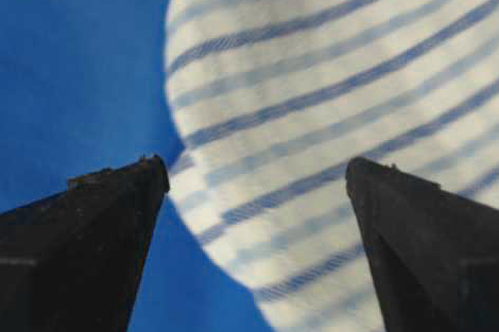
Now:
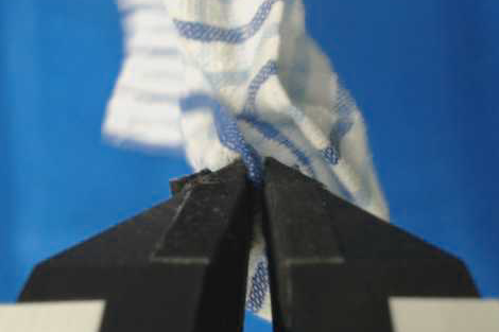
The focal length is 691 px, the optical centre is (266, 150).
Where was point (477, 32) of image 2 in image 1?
out of view
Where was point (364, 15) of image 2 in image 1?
out of view
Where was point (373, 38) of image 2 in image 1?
out of view
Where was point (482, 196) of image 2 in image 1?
out of view
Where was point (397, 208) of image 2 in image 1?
out of view
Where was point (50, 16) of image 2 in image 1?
out of view
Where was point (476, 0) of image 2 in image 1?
out of view
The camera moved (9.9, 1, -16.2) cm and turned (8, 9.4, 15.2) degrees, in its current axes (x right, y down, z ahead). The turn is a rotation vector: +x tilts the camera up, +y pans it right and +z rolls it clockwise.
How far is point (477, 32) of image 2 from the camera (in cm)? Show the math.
Same point in image 1: out of view, so can't triangulate
Estimated depth ≈ 48.0 cm
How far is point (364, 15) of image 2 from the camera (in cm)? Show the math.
Same point in image 1: out of view, so can't triangulate
Estimated depth ≈ 46.7 cm
